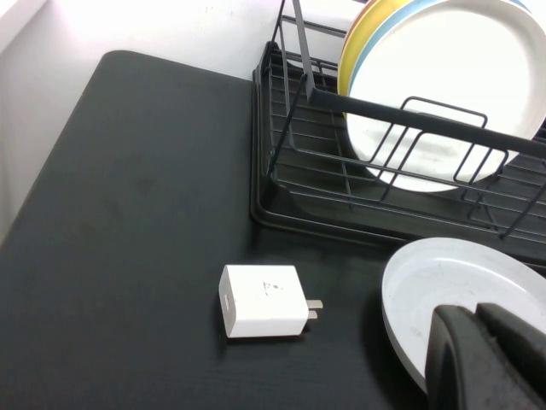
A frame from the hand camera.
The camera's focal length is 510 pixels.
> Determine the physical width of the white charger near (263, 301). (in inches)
2.0 inches
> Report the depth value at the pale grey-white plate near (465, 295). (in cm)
46.2 centimetres
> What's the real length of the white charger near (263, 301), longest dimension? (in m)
0.075 metres
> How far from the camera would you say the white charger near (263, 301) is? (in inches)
14.3 inches
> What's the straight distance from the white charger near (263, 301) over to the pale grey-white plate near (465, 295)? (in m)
0.204 metres
